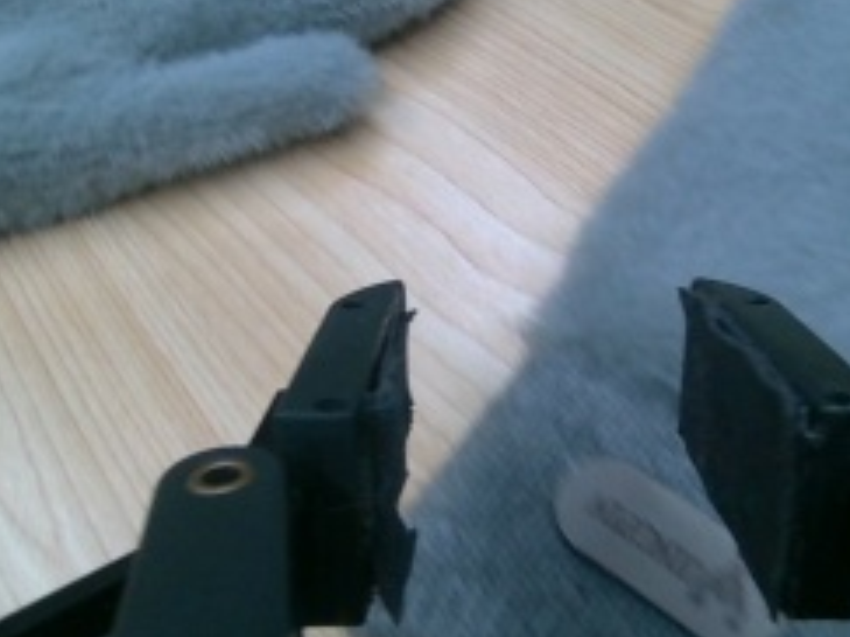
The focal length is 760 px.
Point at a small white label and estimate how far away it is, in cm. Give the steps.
Position in the image: (659, 551)
Edge pixels: (565, 476), (781, 630)
Apparent size = sqrt((781 - 565)^2 + (630 - 476)^2) = 265 px
Physical size ≈ 4.6 cm
Distance = focal length * physical size / apparent size = 760 * 4.6 / 265 = 13.2 cm
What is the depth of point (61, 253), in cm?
19.1
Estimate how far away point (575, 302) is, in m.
0.17
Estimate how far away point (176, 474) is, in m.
0.07
